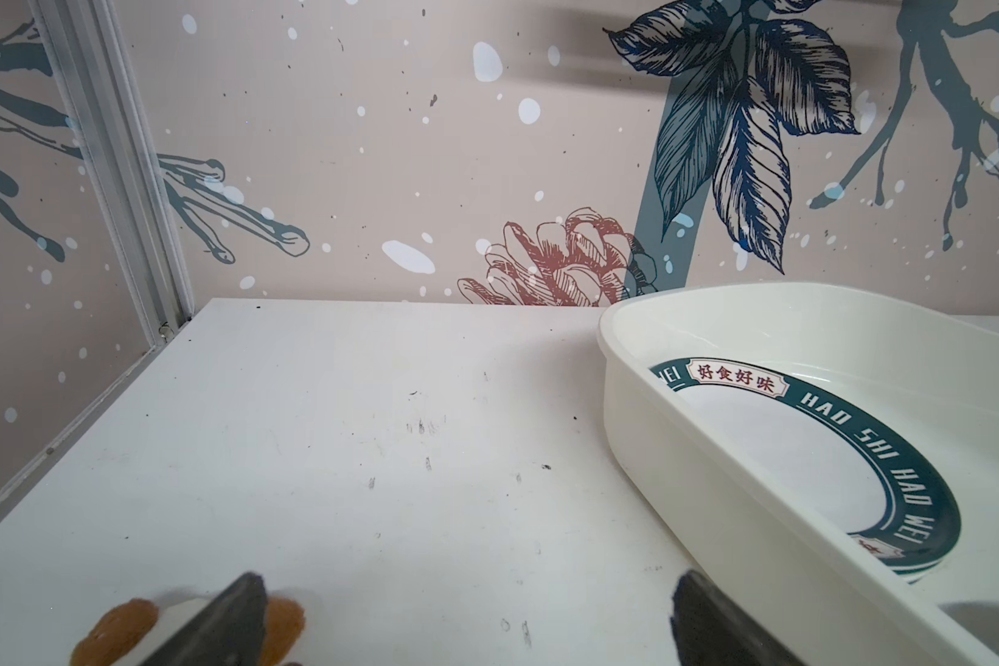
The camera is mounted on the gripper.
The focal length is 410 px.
* **the small brown charm at [104, 634] side-to-side offset from the fingertips:** left: 5.4 inches
* **wrist-cam vertical offset from the tool axis to the small brown charm at [104, 634]:** down: 2.8 inches
* **tool tip to the small brown charm at [104, 634] along axis:** 1.4 inches
